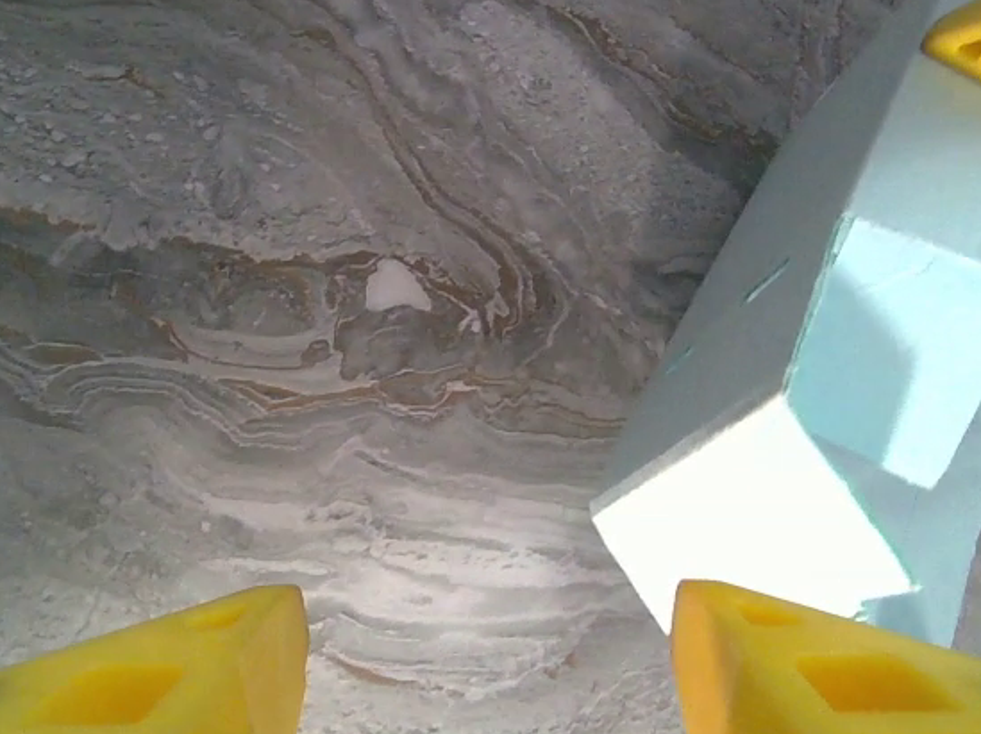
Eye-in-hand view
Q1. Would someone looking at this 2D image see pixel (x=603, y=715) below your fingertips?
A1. yes

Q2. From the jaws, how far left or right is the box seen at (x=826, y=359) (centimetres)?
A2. right 6.7 centimetres

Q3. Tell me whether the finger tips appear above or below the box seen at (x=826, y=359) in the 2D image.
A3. below

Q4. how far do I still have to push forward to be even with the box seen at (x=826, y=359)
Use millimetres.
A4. approx. 56 millimetres

